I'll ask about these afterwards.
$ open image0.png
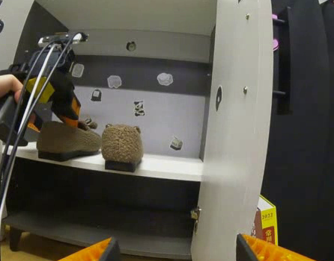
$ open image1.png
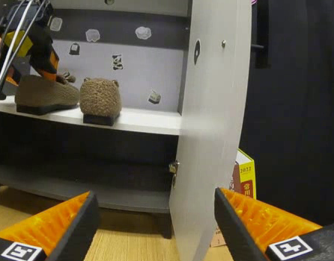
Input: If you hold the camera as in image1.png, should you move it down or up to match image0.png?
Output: Up
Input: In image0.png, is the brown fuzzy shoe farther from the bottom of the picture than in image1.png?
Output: No
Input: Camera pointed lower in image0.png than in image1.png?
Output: No
